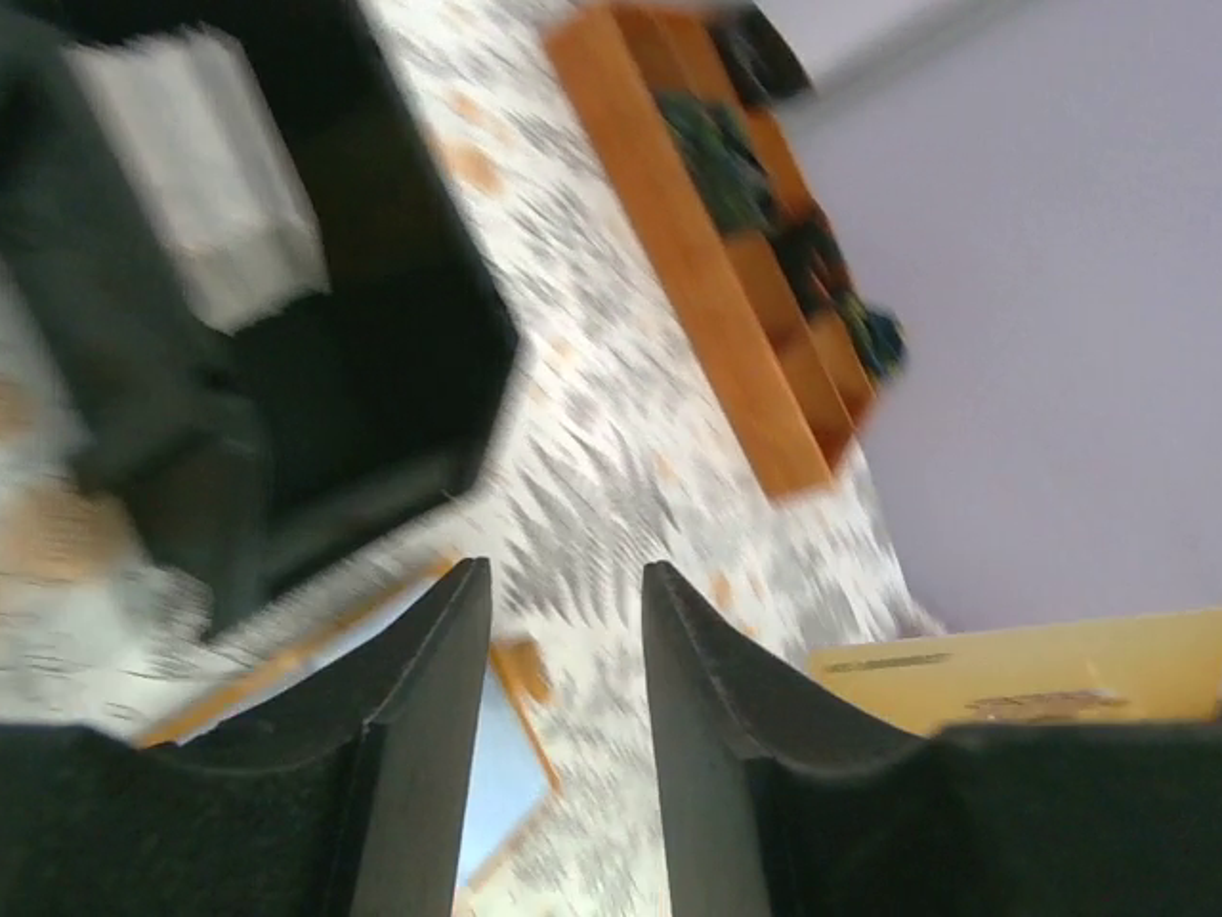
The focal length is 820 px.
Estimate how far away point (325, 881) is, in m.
0.059
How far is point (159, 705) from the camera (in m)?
0.227
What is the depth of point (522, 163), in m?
0.461
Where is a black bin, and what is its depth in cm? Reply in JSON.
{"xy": [291, 434], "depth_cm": 28.4}
